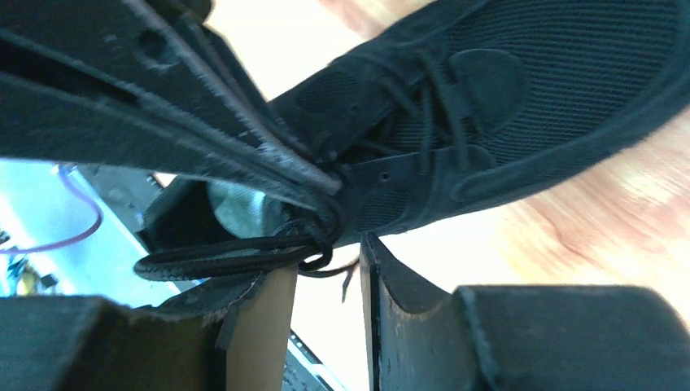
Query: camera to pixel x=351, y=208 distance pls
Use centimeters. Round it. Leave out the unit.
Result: 15
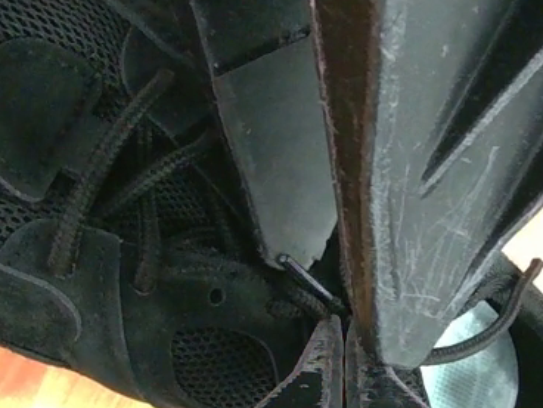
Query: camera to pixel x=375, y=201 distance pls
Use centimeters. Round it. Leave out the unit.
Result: 9
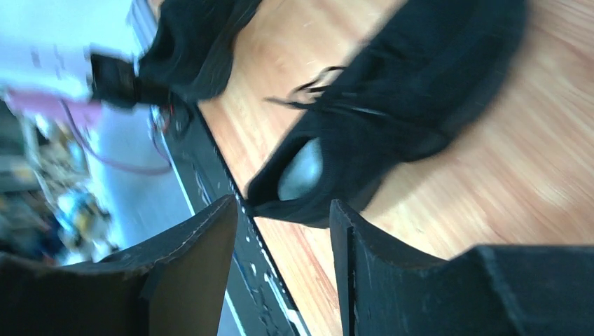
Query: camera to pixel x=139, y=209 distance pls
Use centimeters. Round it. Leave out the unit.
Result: 71
